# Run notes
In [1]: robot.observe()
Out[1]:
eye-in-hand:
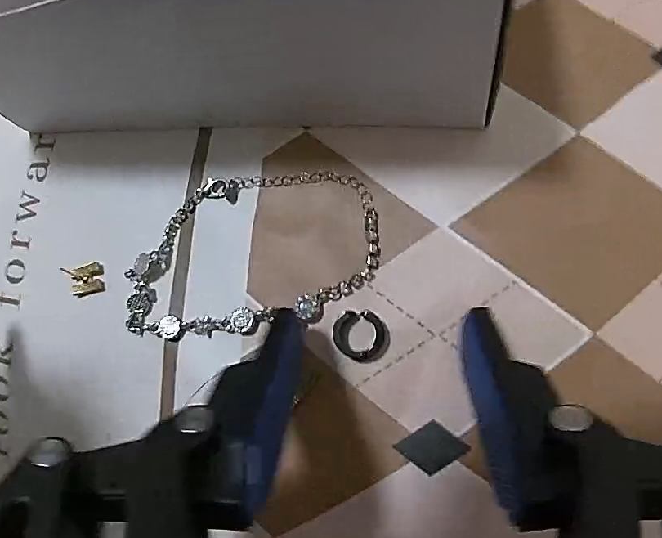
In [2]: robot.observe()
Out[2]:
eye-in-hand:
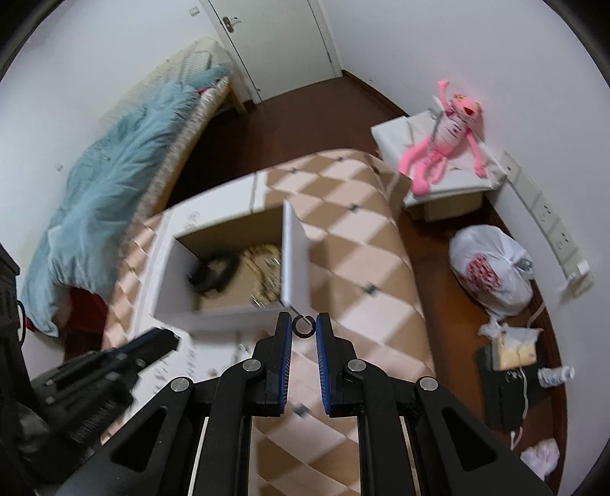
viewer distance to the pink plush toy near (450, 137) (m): 0.558
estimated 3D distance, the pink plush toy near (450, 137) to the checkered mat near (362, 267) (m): 0.631
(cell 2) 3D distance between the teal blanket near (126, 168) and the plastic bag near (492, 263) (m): 1.064
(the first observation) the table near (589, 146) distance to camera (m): 0.131
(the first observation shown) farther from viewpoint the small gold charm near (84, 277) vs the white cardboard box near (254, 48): small gold charm
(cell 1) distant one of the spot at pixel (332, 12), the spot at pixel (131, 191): spot at pixel (131, 191)
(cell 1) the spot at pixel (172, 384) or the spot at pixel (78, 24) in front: spot at pixel (78, 24)
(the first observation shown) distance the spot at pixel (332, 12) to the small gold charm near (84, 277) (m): 0.116
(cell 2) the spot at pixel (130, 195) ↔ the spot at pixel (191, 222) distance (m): 0.339
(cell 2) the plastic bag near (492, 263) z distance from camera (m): 0.430
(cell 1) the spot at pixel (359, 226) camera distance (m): 0.141
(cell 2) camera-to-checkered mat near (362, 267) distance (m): 0.259
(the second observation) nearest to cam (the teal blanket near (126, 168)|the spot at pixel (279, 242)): spot at pixel (279, 242)
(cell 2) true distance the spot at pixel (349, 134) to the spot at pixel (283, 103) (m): 0.995
